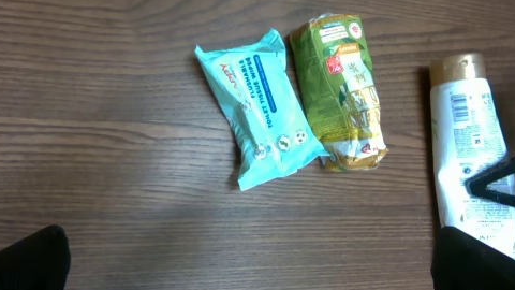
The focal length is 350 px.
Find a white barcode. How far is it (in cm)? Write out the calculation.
Location: (459, 99)
Edges: (459, 95), (459, 121)
Apparent span = 121 - 95 = 26 px
Physical span: about 2.5 cm
Depth = focal length * physical span / apparent span = 350 * 2.5 / 26 = 33.7 cm
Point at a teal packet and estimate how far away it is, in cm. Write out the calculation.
Location: (280, 146)
Edges: (243, 47), (285, 175)
Apparent span = sqrt((285 - 243)^2 + (175 - 47)^2) = 135 px
Physical span: about 11.3 cm
Depth = focal length * physical span / apparent span = 350 * 11.3 / 135 = 29.3 cm
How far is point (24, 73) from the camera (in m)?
0.275
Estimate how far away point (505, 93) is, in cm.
39.2
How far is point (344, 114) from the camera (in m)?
0.299
